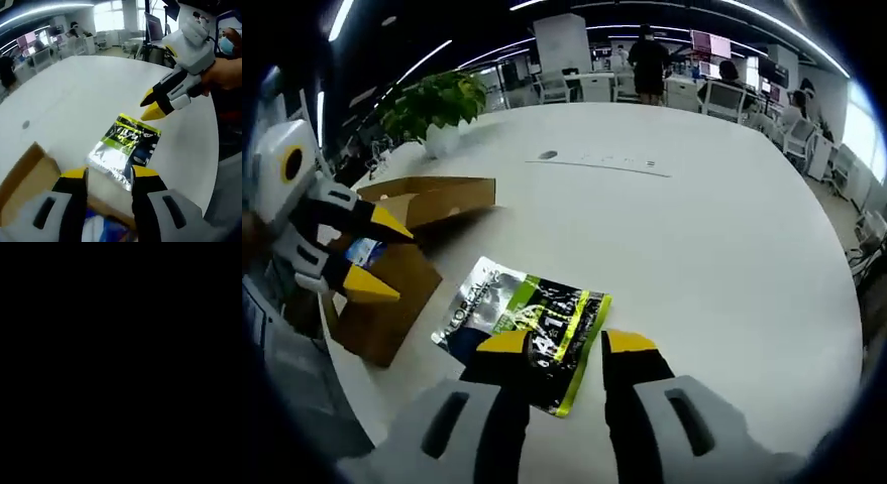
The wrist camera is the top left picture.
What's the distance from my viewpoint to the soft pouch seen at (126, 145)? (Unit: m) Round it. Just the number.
0.24
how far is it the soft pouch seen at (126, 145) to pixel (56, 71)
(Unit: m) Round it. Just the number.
0.70
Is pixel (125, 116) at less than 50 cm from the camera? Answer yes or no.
yes
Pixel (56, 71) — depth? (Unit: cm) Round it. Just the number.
59
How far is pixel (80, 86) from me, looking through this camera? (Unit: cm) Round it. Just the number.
41
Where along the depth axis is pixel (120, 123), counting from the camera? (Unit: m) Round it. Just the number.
0.28
